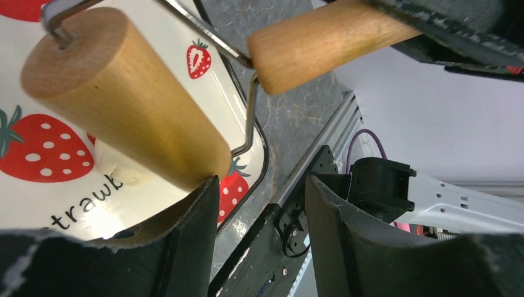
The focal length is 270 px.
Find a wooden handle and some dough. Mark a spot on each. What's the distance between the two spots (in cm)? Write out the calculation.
Wooden handle: at (104, 81), depth ≈ 8.0 cm
Dough: at (115, 164), depth ≈ 20.5 cm
Gap across the image ≈ 7.4 cm
Depth gap = 20.5 - 8.0 = 12.5 cm
Distance = sqrt(gap across the image^2 + depth gap^2) = sqrt(7.4^2 + 12.5^2) = 14.5 cm
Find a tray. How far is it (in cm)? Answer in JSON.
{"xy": [88, 206], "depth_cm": 20.2}
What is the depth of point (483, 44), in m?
0.095
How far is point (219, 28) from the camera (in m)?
0.323
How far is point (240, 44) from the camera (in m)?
0.350
